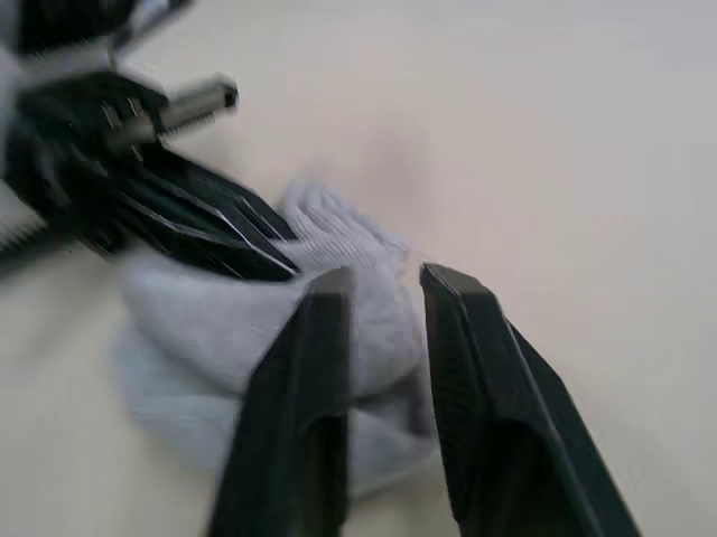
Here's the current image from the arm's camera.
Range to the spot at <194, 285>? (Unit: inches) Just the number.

5.0

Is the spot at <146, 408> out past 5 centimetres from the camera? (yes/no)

yes

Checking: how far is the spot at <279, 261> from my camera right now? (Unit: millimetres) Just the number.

130

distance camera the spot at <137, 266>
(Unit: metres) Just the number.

0.136

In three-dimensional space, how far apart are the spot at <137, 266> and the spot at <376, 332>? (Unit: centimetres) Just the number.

8.0

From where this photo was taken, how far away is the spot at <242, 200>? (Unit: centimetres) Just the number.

14.7

